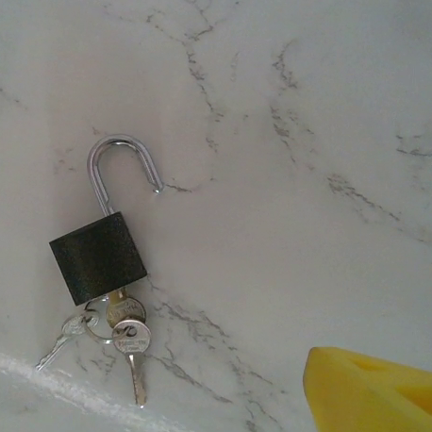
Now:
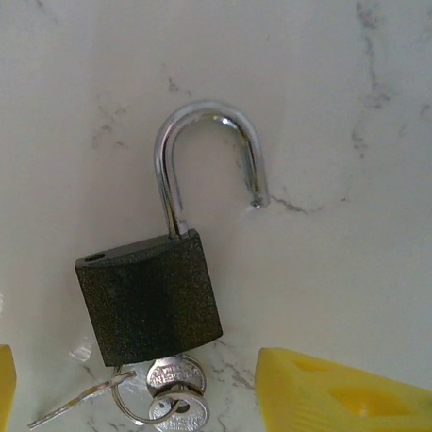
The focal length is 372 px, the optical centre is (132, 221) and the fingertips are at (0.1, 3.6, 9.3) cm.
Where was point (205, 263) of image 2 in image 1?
[127, 229]
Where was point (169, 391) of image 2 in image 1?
[121, 321]
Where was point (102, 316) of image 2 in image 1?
[68, 270]
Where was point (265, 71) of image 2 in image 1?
[144, 112]
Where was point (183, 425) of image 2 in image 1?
[136, 347]
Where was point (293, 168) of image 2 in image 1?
[175, 165]
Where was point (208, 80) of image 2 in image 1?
[113, 123]
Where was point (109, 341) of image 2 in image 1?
[75, 287]
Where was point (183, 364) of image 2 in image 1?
[128, 301]
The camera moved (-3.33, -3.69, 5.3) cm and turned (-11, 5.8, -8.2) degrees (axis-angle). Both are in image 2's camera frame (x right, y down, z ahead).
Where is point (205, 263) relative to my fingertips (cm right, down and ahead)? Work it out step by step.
Match in image 1: (127, 229)
Lens distortion: small
Without the rotation = (127, 229) rotated by (11, -5.8, 8.2) degrees = (93, 153)
Shift in x = 93 - 205 = -112 px
Pixels from centre = 93 - 132 = -39 px
Depth = (focal length * move right - pixels from centre * move ahead) / shift = (372 * (-3.33) - (-39) * 5.3) / (-112) = (-1238.76 - (-206.7)) / (-112) = -1032.06 / (-112) = 9.2 cm
Right of the camera = (x - centre x) * depth / focal length = (205 - 132) * 9.2 / 372 = 1.8 cm
Down from the camera = (y - centre y) * depth / focal length = (263 - 221) * 9.2 / 372 = 1.0 cm
From the fingertips = (right, down, depth) - fingertips = (1.8, 1.0, 9.2) - (0.1, 3.6, 9.3) = (1.7, -2.6, -0.1) cm
Between the fingers? no
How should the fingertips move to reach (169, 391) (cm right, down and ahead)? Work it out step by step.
Match in image 1: (121, 321)
Lens distortion: small
Without the rotation = (121, 321) rotated by (11, -5.8, 8.2) degrees = (75, 243)
Shift in y = 243 - 391 = -148 px
Pixels from centre = 243 - 221 = 22 px
Depth = (focal length * move down - pixels from centre * move ahead) / shift = (372 * (-3.69) - 22 * 5.3) / (-148) = (-1372.68 - 116.6) / (-148) = -1489.28 / (-148) = 10.1 cm
Right of the camera = (x - centre x) * depth / focal length = (169 - 132) * 10.1 / 372 = 1.0 cm
Down from the camera = (y - centre y) * depth / focal length = (391 - 221) * 10.1 / 372 = 4.6 cm
From the fingertips = (right, down, depth) - fingertips = (1.0, 4.6, 10.1) - (0.1, 3.6, 9.3) = (0.9, 1.0, 0.8) cm
Between the fingers? maybe
